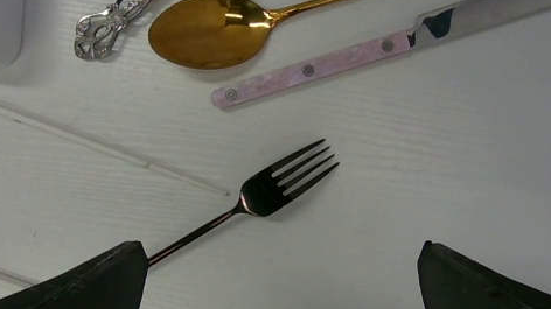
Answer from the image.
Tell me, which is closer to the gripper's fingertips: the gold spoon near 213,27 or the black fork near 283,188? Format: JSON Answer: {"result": "black fork"}
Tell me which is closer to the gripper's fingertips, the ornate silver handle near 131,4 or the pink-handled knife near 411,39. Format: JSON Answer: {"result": "pink-handled knife"}
